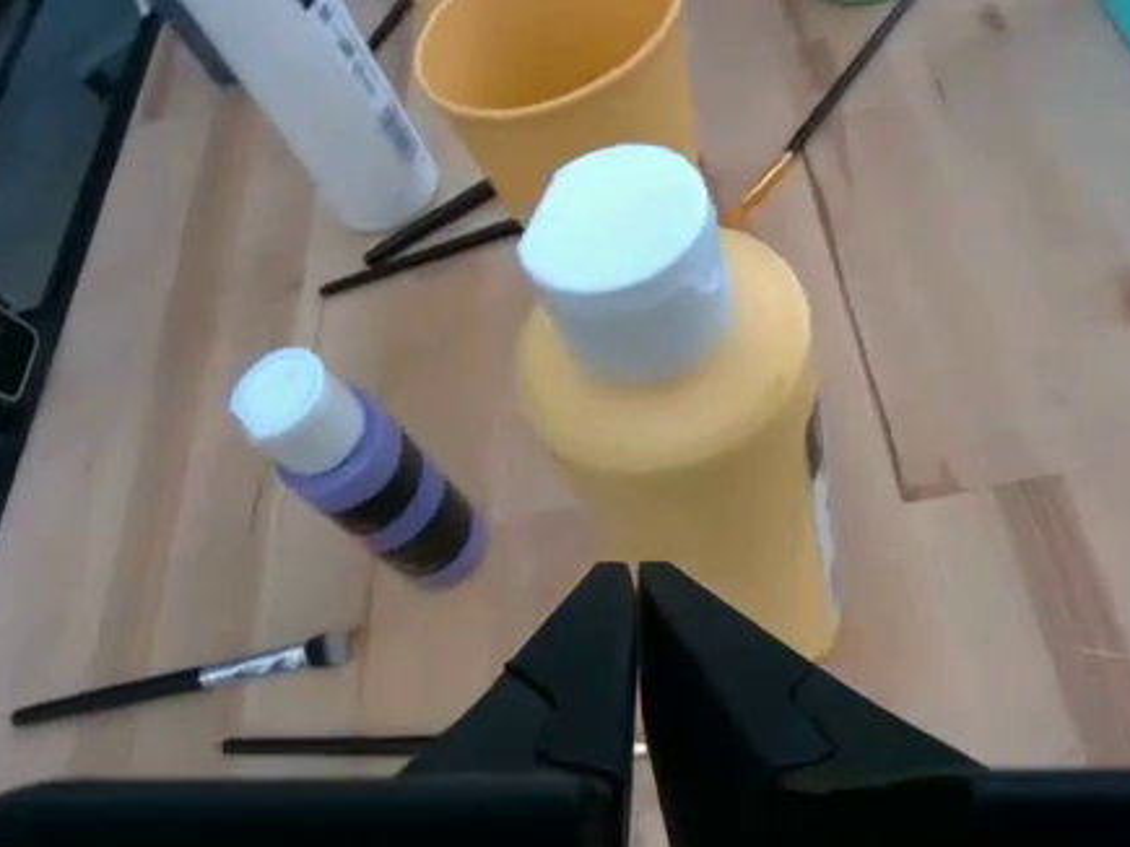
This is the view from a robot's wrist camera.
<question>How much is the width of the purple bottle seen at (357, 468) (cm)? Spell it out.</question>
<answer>Three centimetres.</answer>
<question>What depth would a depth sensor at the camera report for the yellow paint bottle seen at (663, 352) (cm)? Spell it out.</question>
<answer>Twelve centimetres.</answer>
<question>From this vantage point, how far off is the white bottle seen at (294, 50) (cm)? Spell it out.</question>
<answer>Thirty centimetres.</answer>
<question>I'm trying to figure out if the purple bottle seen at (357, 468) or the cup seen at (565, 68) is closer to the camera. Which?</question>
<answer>The purple bottle.</answer>
